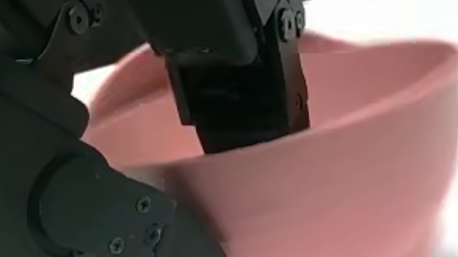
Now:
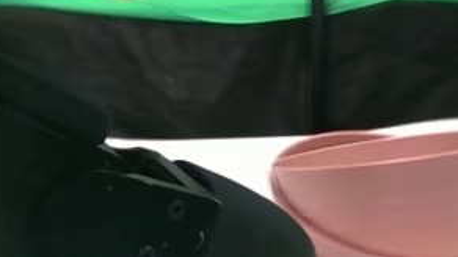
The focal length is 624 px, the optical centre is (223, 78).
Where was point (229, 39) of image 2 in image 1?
out of view
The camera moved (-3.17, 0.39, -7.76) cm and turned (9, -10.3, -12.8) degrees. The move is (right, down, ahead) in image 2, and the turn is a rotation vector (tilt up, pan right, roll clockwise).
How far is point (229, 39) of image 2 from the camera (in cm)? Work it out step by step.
Match in image 1: out of view, so can't triangulate
Estimated depth ~ 84.4 cm
